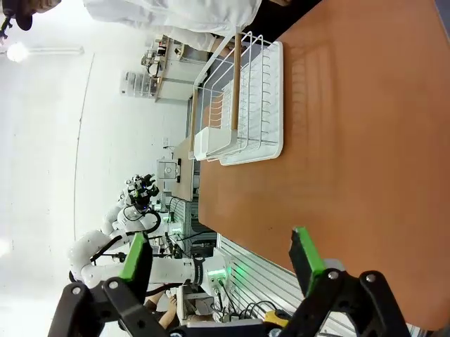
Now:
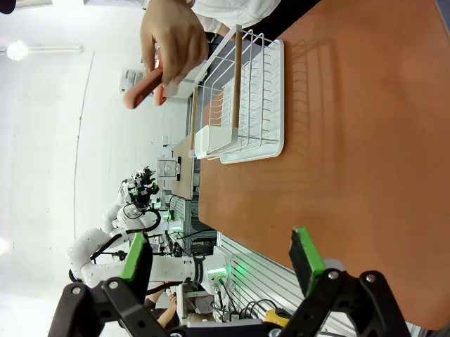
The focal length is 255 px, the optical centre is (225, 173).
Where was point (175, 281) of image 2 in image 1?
[175, 282]
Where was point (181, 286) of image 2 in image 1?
[181, 287]
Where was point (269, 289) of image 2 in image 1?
[269, 290]
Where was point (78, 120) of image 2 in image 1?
[78, 122]
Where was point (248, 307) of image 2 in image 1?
[248, 308]
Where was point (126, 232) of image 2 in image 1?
[126, 234]
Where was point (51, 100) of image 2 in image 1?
[51, 102]
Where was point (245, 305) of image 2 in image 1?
[244, 306]
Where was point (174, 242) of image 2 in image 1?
[174, 244]
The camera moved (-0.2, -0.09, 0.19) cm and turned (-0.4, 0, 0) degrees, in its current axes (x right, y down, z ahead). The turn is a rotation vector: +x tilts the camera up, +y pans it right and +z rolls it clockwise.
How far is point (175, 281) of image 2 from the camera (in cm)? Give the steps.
Match in image 1: (175, 282)
Lens distortion: too large to triangulate
Depth ~ 104.1 cm
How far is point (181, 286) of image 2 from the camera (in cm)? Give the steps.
Match in image 1: (181, 287)
Lens distortion: too large to triangulate
Depth ~ 211.3 cm
